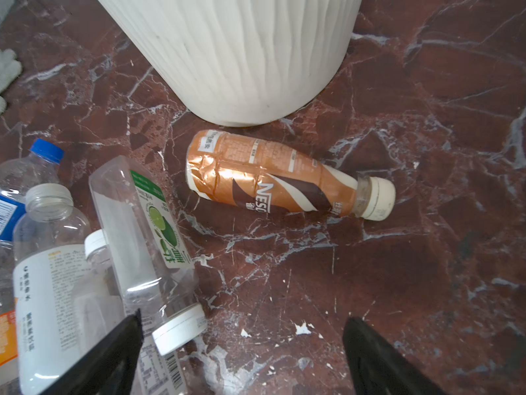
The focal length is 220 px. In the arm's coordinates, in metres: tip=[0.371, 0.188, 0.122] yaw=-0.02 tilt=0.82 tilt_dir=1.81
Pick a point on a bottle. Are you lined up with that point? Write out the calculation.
Bottle: at (244, 171)
Spot straight below the gripper: (270, 301)
Error right in the picture ~ -0.008 m
Error up in the picture ~ 0.091 m
Picture right, in the arm's axes = (cos(yaw), sin(yaw)) = (cos(-0.02), sin(-0.02)) = (1.000, -0.020)
Picture up, in the arm's axes = (-sin(yaw), cos(yaw)) = (0.020, 1.000)
Move = error right * picture right + error up * picture up = -0.008 * (1.000, -0.020) + 0.091 * (0.020, 1.000) = (-0.006, 0.091) m
Target = tip + move = (0.371, 0.188) + (-0.006, 0.091) = (0.365, 0.279) m
Length of the move = sqrt((-0.006)**2 + 0.091**2) = 0.091 m
Lined up (within 0.02 m)? 0.091 >= 0.02, so no
